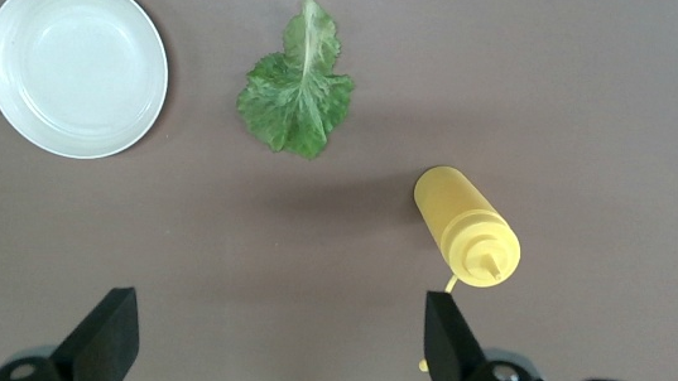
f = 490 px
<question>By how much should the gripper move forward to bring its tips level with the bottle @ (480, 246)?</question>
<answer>9.1 in.</answer>
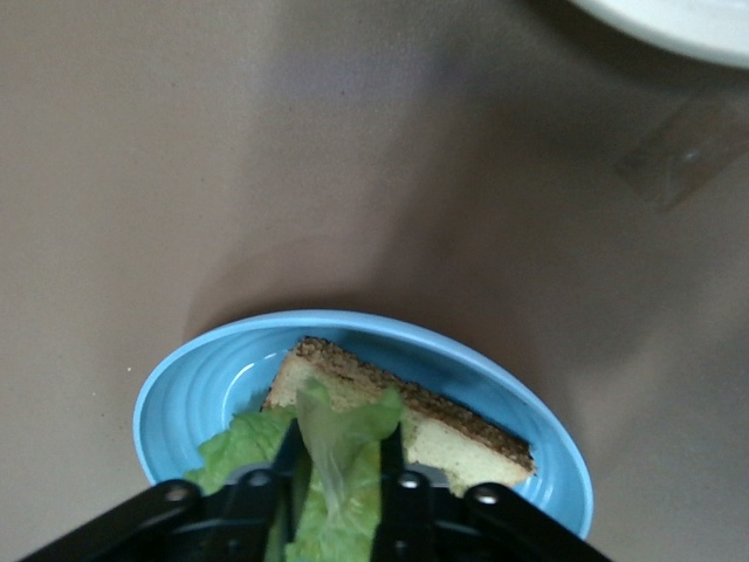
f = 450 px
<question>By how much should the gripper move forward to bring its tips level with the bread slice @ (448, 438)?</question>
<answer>0.5 in.</answer>
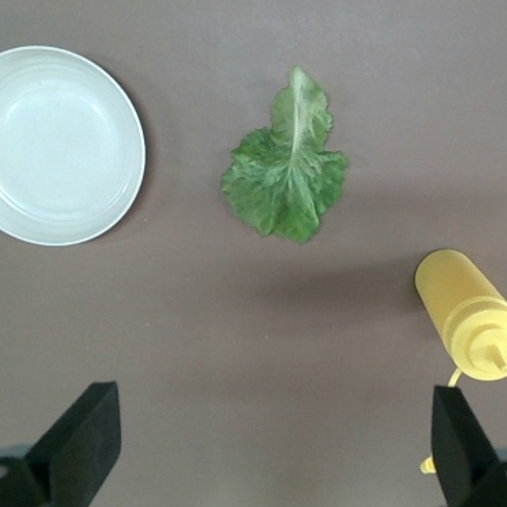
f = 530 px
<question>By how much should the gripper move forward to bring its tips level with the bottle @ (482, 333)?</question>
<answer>9.2 in.</answer>
